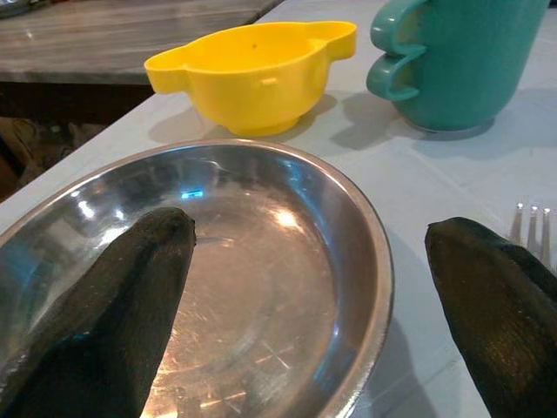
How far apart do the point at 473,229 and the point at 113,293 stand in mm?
80

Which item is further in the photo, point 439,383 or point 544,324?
point 439,383

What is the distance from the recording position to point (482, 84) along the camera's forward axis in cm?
18.8

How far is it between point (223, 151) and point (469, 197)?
0.424ft

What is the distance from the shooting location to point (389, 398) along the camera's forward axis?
0.11 meters

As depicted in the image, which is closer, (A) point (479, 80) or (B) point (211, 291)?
(B) point (211, 291)

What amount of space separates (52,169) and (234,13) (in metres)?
0.40

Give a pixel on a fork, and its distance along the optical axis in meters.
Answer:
(531, 228), 0.162 meters

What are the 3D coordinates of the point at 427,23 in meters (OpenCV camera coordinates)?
(0.078, -0.096, 0.184)

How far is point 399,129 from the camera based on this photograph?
9.56 inches

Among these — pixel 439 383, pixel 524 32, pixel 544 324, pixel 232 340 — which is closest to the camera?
pixel 544 324

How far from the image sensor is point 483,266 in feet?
0.24

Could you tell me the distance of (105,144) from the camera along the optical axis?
28.3 centimetres

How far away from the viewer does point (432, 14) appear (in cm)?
18.1

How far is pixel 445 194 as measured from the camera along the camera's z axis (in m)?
0.19

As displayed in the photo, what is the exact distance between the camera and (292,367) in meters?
0.13

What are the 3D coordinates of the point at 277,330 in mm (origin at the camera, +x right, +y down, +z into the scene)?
(-1, 48, 138)

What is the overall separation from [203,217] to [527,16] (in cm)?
18.5
